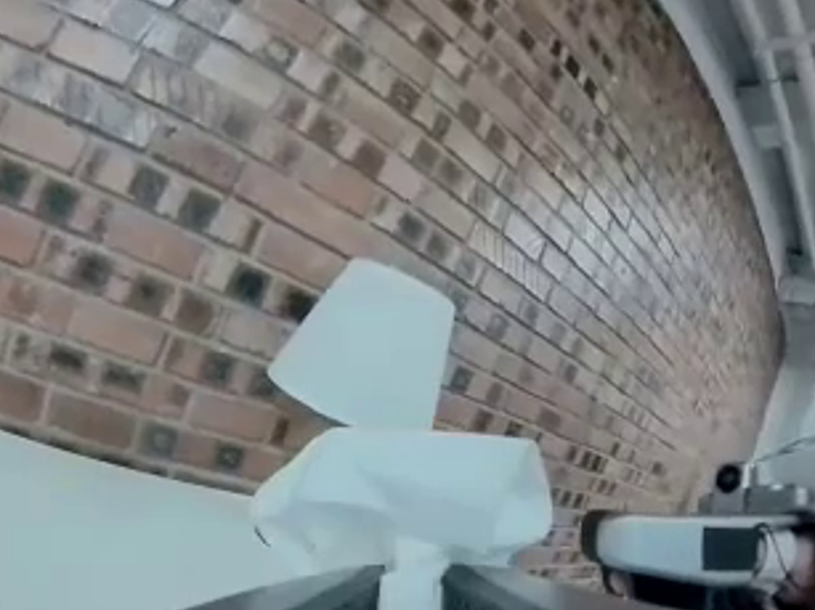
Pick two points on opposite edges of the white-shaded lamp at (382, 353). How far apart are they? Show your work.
True size ≈ 16.6 cm
Edge pixels: (306, 316), (439, 382)
Size in pixels = √((439 - 306)² + (382 - 316)²) = 148 px
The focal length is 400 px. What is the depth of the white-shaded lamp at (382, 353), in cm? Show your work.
Depth = focal length × true size / size in pixels = 400 × 16.6 / 148 = 44.9 cm
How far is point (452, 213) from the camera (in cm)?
64.9
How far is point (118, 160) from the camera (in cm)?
39.6
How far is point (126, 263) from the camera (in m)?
0.430
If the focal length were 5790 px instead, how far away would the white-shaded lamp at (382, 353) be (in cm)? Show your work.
Depth = focal length × true size / size in pixels = 5790 × 16.6 / 148 = 649.4 cm
